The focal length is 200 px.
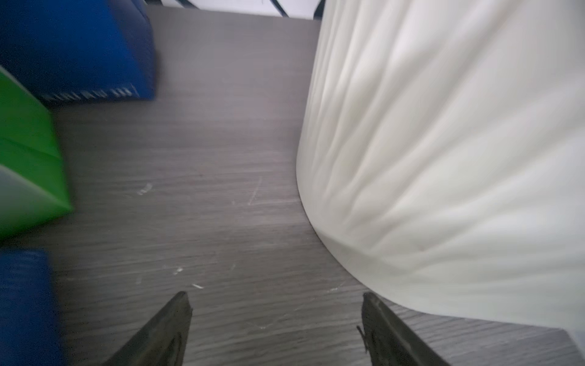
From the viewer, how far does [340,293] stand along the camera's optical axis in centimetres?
15.1

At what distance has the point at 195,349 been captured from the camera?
0.125 meters

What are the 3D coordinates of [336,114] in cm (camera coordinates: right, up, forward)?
(2.7, 3.2, 10.0)

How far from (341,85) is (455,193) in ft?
0.193

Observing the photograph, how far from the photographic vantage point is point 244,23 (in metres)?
0.323

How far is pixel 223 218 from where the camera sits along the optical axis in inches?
6.56

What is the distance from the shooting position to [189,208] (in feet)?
0.549

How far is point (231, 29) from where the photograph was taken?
310 mm

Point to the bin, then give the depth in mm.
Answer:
(443, 158), 68 mm

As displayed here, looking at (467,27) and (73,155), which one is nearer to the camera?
(467,27)

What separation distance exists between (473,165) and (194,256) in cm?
16.1

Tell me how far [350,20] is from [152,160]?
0.598 ft

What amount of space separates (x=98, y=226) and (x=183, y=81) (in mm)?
168

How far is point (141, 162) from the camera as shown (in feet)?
0.599

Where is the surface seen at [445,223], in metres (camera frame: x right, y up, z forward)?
(0.063, -0.014, 0.078)

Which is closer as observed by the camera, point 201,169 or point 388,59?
point 388,59

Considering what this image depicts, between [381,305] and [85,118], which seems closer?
[381,305]

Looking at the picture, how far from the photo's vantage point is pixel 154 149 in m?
0.191
